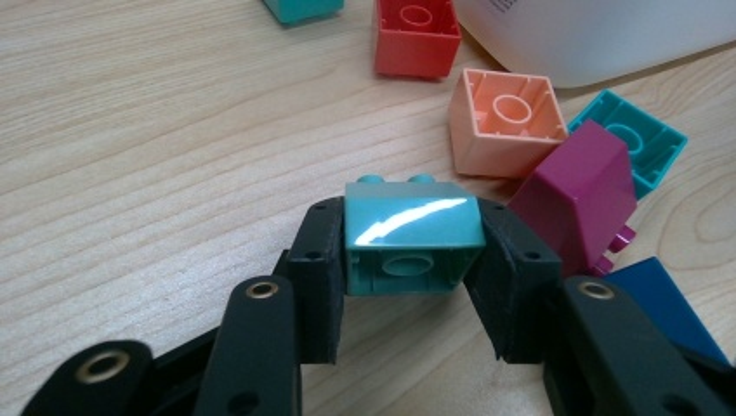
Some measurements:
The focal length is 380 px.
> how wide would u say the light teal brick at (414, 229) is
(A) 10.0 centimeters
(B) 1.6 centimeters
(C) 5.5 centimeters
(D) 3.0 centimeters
D
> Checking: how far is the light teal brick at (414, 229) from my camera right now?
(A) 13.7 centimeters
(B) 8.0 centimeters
B
